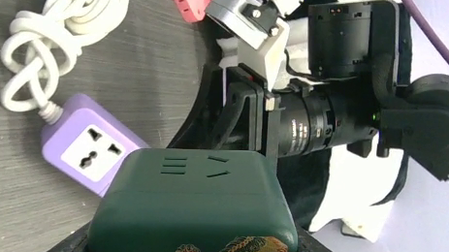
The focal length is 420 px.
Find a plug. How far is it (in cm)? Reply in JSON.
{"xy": [90, 141], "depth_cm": 29.9}
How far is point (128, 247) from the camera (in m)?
0.107
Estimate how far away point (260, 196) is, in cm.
11.9
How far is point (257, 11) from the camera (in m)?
0.280
